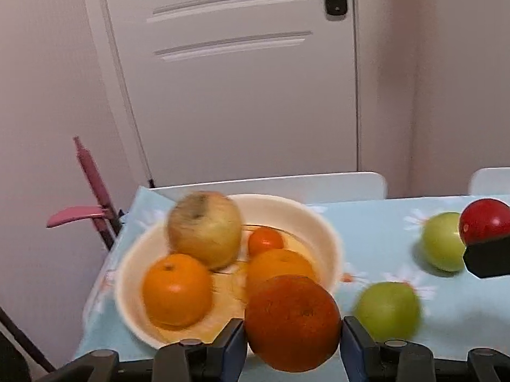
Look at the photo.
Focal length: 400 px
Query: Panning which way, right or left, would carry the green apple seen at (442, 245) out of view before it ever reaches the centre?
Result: Left.
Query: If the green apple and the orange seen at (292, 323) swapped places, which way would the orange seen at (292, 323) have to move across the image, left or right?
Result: Right.
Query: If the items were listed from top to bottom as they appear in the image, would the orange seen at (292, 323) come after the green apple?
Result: Yes.
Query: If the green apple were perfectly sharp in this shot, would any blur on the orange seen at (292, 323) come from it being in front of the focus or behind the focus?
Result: In front of the focus.
